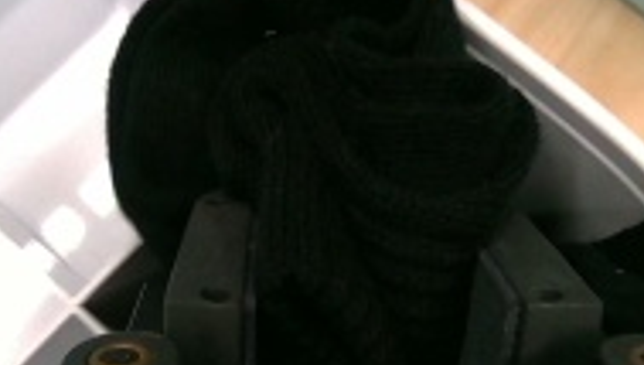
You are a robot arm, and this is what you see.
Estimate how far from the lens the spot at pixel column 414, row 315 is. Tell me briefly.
Around 8.5 centimetres.
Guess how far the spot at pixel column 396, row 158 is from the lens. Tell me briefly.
8.7 centimetres from the camera.
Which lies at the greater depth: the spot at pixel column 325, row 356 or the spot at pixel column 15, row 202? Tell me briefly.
The spot at pixel column 15, row 202, by depth.
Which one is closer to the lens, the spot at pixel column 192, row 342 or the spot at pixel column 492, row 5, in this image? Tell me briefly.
The spot at pixel column 192, row 342 is closest.
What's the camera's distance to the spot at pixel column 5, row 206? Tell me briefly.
About 16.5 centimetres from the camera.
